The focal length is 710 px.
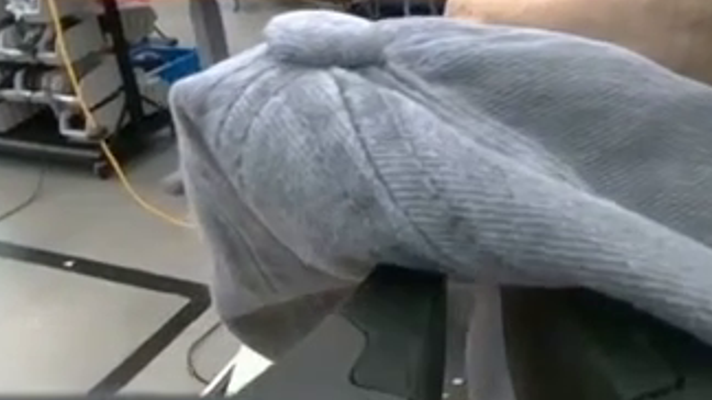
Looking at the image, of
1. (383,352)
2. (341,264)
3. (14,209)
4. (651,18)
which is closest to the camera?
(383,352)

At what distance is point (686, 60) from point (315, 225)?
214mm

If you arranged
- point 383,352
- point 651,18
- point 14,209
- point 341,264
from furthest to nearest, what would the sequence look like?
point 14,209, point 651,18, point 341,264, point 383,352

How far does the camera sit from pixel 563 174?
0.08m

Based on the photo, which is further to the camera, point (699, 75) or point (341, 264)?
point (699, 75)

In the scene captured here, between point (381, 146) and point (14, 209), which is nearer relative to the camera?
point (381, 146)

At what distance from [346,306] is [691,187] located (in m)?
0.04

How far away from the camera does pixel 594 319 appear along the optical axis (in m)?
0.07

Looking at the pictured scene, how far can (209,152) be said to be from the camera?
103 mm

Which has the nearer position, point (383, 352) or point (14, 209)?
point (383, 352)

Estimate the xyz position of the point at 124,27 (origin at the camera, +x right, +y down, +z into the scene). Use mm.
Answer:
(-903, -679, 2806)

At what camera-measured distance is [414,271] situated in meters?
0.09

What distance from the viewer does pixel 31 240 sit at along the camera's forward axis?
247.3 cm

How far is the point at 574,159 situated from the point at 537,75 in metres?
0.01

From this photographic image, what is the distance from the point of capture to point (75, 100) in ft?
8.65

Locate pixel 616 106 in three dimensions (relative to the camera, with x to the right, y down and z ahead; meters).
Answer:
(0.030, -0.011, 0.080)

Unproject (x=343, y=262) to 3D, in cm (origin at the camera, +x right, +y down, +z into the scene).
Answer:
(-0.1, 0.8, 8.9)

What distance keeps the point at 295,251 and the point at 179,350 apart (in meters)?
1.87

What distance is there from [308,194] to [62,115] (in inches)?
113.94

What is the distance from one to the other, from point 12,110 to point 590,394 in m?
3.19

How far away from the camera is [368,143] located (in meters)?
0.08

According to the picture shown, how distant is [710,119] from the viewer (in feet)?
0.26

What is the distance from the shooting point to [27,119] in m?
2.95
